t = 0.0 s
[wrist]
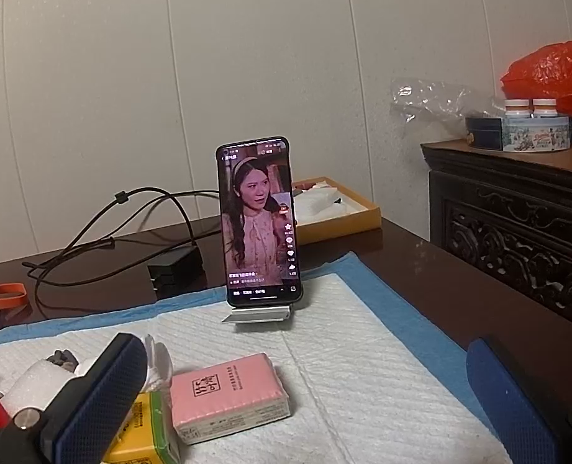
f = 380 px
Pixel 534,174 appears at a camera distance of five hundred twenty-two millimetres.
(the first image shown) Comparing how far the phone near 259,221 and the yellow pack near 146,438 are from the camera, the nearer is the yellow pack.
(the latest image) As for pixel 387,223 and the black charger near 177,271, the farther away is pixel 387,223.
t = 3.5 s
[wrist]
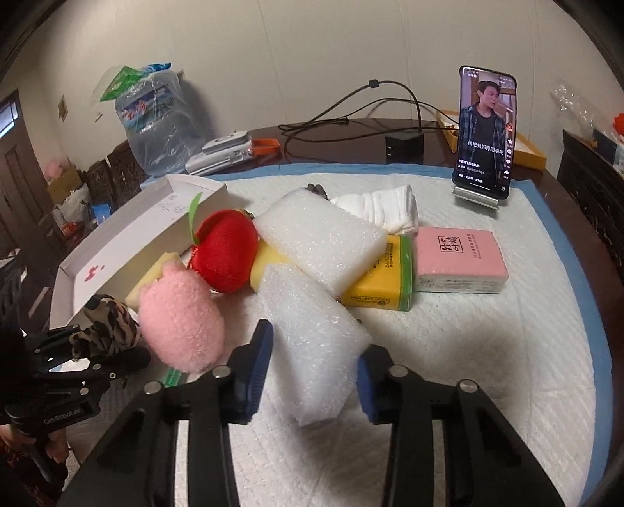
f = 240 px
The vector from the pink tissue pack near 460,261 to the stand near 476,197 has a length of one hundred thirty millimetres.
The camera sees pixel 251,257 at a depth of one hundred seventy-four millimetres.
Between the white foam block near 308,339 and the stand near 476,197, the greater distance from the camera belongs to the stand.
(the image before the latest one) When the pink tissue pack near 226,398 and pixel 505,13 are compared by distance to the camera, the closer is the pink tissue pack near 226,398.
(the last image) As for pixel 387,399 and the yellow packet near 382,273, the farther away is the yellow packet near 382,273.
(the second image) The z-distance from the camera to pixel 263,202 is three hundred one millimetres.
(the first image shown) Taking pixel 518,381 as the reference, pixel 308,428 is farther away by one hundred forty-two millimetres.
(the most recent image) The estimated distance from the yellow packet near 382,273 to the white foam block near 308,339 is seventy-one millimetres.
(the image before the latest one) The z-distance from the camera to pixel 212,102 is seven hundred thirty-five millimetres.
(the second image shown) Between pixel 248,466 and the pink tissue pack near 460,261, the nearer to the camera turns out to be pixel 248,466.
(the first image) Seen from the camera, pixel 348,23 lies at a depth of seven hundred thirty-six millimetres.
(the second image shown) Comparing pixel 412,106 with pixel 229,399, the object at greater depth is pixel 412,106.
